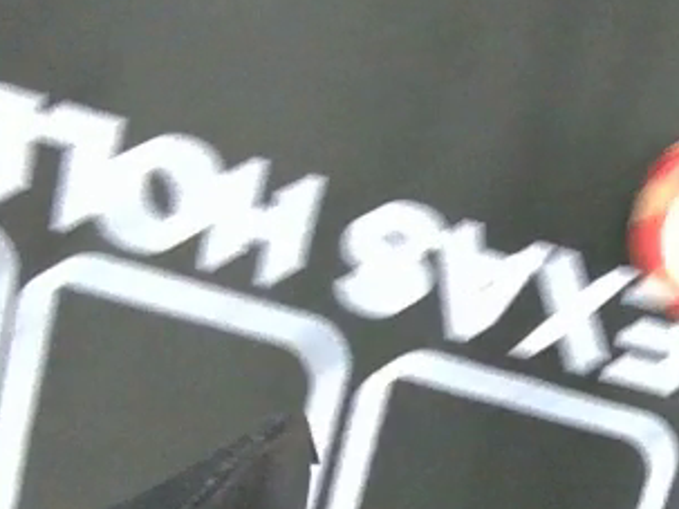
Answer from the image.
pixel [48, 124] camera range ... 23.2 cm
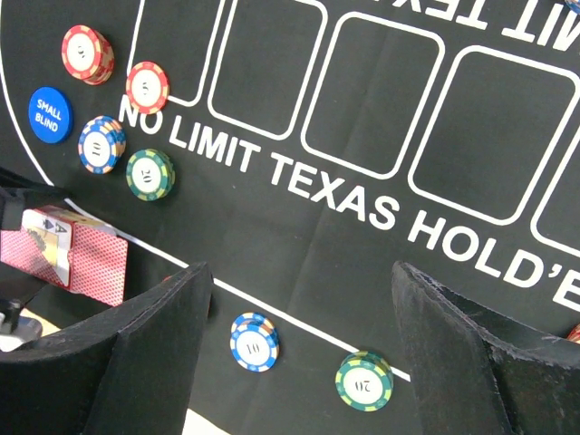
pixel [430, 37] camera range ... 23.7 cm
